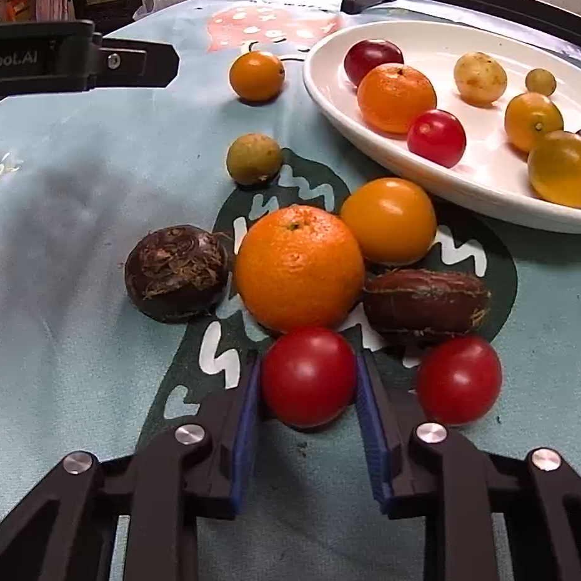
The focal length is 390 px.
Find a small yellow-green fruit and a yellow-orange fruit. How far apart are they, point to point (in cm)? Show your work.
Small yellow-green fruit: at (253, 158), depth ≈ 18.2 cm
Yellow-orange fruit: at (389, 220), depth ≈ 14.0 cm
Difference across the image ≈ 6.8 cm
Depth difference = 18.2 − 14.0 = 4.2 cm
Total distance = √(difference across the image² + depth difference²) = √(6.8² + 4.2²) = 8.0 cm
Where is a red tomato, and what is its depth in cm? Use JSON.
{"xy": [309, 377], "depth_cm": 10.5}
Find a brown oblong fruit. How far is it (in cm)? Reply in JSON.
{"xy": [428, 305], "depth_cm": 10.9}
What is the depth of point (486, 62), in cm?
21.5
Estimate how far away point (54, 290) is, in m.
0.154
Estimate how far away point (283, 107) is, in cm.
24.1
